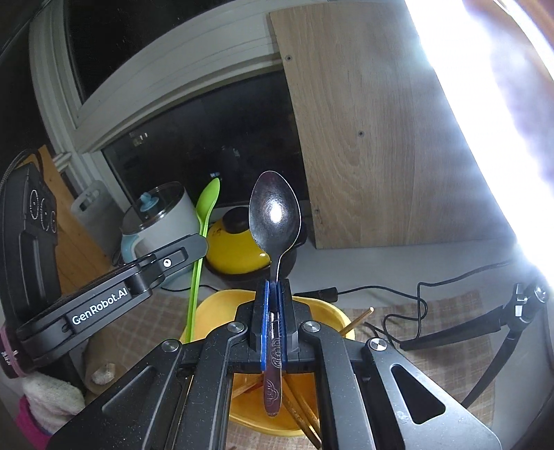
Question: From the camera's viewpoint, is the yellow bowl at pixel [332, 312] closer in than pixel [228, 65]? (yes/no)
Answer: Yes.

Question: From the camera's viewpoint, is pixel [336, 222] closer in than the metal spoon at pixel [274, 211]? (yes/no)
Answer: No.

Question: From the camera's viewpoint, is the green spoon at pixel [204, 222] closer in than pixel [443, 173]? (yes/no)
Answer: Yes.

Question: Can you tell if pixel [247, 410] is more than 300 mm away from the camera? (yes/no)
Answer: No.

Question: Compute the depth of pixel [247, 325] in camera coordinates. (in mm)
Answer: 84 mm.

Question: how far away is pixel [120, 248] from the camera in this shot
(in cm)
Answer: 55.8 cm.

